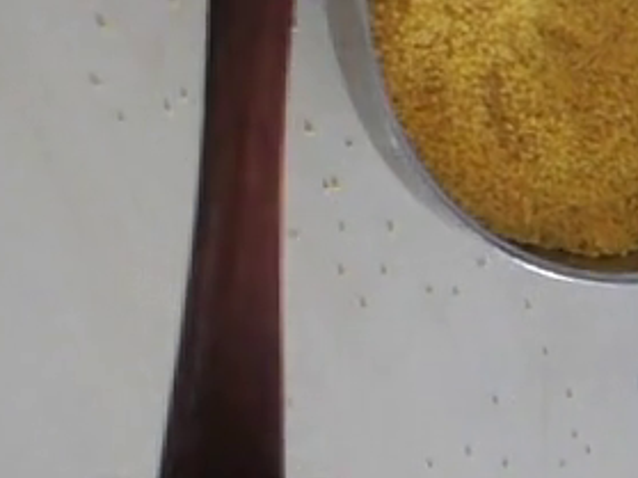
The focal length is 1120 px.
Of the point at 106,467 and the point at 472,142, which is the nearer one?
the point at 472,142

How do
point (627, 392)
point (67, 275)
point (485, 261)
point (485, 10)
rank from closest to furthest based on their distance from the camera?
point (485, 10) < point (67, 275) < point (485, 261) < point (627, 392)

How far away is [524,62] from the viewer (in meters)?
0.260

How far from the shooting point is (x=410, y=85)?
248mm

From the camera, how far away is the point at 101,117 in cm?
27.6

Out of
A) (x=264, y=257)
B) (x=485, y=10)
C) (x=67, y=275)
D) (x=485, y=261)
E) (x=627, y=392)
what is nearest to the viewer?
(x=264, y=257)

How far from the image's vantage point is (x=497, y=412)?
339 millimetres

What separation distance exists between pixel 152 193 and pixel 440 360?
0.100 meters

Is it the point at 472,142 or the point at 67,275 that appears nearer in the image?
the point at 472,142

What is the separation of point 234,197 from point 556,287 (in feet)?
0.802

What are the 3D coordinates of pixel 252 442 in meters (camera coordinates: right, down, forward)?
(-0.006, 0.019, 0.103)

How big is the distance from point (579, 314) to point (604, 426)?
0.039 meters

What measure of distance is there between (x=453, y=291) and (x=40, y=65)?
0.132 metres

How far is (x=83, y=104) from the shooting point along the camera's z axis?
274 millimetres

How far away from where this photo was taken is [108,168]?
280 mm

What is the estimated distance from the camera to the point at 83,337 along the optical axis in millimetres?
287

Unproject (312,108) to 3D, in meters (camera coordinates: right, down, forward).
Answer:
(-0.002, -0.034, 0.295)

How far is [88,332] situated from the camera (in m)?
0.287

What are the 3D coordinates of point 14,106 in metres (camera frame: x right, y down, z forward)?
(-0.073, -0.032, 0.268)

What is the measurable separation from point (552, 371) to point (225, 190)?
0.254 m

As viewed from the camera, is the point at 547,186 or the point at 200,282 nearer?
the point at 200,282

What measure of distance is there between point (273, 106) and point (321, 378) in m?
0.216

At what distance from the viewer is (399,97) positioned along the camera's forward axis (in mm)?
248
